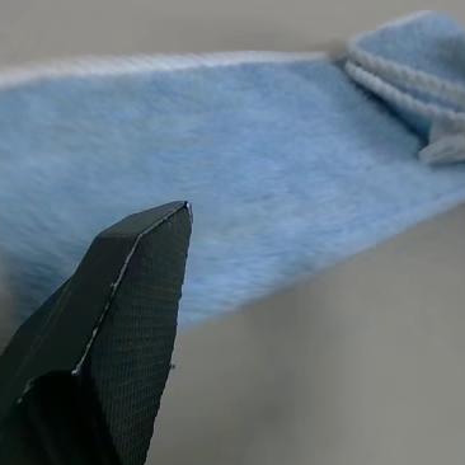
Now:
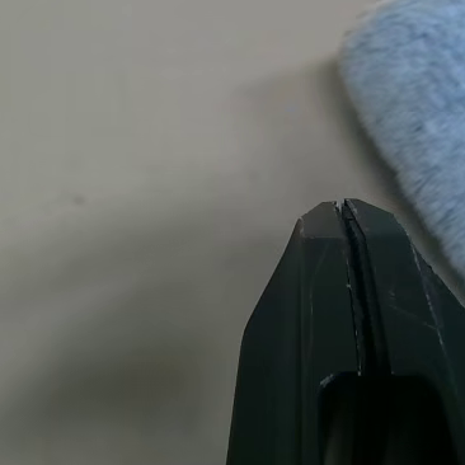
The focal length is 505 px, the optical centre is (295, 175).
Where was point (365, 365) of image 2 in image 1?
on the gripper
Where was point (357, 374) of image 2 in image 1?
on the gripper
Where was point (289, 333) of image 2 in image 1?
on the gripper
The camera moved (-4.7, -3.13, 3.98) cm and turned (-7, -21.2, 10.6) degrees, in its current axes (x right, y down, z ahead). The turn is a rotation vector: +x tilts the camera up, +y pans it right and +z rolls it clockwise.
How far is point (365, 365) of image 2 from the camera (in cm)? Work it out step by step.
Match in image 1: it moves with the camera, so can't triangulate
Depth ≈ 6.1 cm
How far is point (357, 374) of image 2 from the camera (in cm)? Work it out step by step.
Match in image 1: it moves with the camera, so can't triangulate
Depth ≈ 5.8 cm
